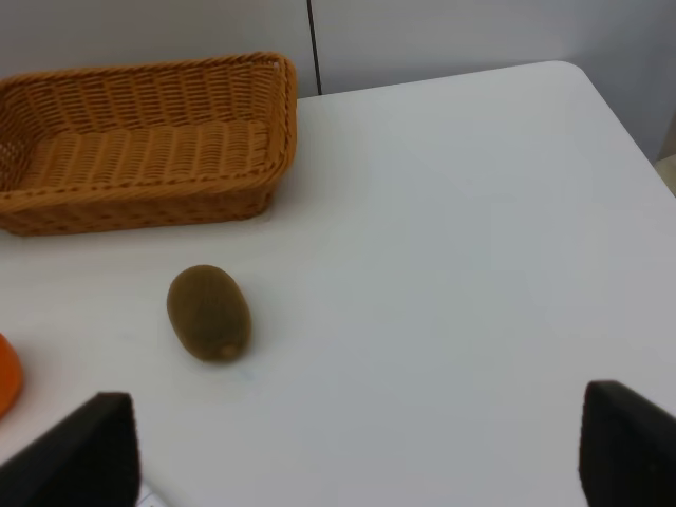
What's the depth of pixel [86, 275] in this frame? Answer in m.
0.524 m
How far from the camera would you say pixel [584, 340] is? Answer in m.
0.439 m
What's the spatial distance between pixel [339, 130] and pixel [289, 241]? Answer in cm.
16.9 cm
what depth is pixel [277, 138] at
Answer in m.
0.566 m
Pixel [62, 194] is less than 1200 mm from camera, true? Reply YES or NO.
YES
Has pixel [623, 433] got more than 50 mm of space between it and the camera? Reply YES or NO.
YES
